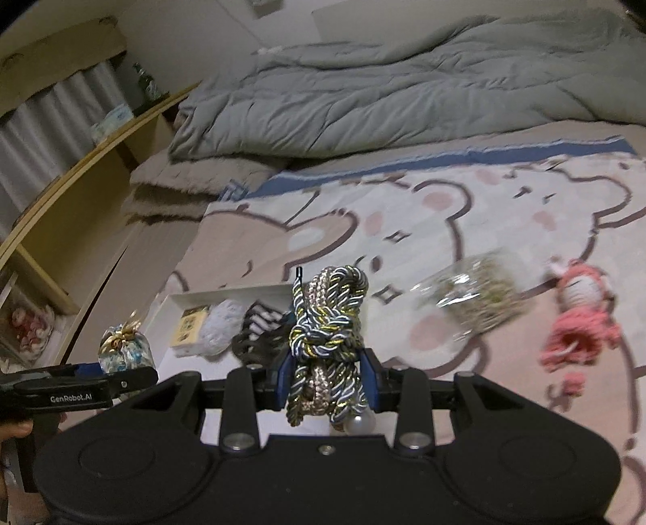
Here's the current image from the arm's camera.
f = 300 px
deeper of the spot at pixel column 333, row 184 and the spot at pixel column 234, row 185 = The spot at pixel column 234, row 185
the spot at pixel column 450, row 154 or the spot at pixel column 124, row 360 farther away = The spot at pixel column 450, row 154
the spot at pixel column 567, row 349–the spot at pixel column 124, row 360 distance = 393 millimetres
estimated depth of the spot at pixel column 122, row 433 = 49 millimetres
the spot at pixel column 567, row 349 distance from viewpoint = 202 millimetres
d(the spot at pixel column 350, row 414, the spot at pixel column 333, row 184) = 470 millimetres
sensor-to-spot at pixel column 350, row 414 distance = 126 millimetres
